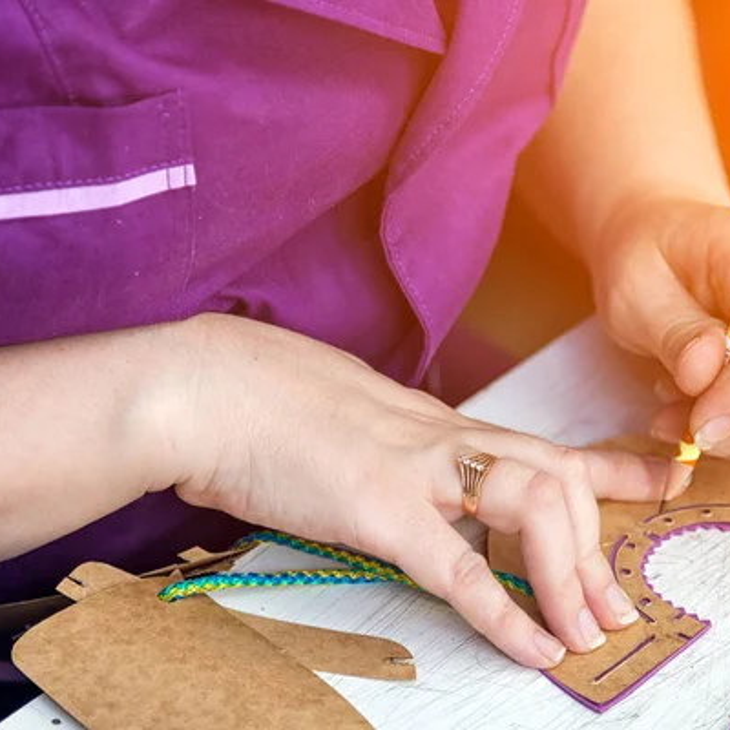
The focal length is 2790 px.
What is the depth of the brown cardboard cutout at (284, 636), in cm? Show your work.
Edge pixels: (71, 573), (415, 672)
Real span ≈ 13.1 cm
Span in the image = √((415 − 71)² + (672 − 573)²) = 358 px
Depth = focal length × real span / span in the image = 2790 × 13.1 / 358 = 102.1 cm
